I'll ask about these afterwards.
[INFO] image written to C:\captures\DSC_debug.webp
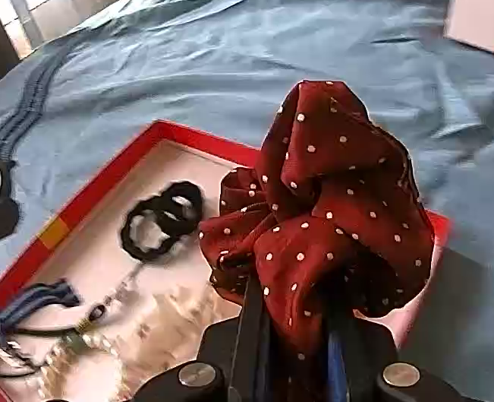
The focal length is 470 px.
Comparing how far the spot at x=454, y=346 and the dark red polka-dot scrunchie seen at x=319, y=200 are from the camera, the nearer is the dark red polka-dot scrunchie seen at x=319, y=200.
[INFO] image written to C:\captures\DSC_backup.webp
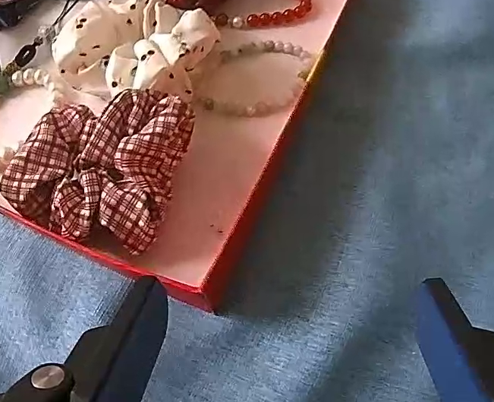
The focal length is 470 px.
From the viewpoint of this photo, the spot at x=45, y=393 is 72mm away.
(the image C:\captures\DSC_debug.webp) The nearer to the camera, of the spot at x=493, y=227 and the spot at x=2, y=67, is the spot at x=493, y=227.
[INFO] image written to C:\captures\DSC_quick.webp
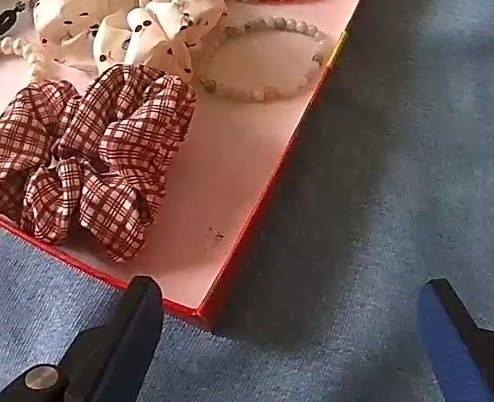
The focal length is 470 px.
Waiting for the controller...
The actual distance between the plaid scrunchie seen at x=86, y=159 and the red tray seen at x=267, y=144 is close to 77mm.
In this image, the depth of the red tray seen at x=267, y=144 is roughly 199mm.
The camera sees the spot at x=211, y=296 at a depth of 145mm.
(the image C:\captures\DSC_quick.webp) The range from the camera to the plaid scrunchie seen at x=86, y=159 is 166mm.
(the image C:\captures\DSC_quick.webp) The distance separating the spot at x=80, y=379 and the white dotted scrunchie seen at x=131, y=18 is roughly 156mm.
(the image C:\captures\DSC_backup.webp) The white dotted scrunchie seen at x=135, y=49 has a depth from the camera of 224mm.
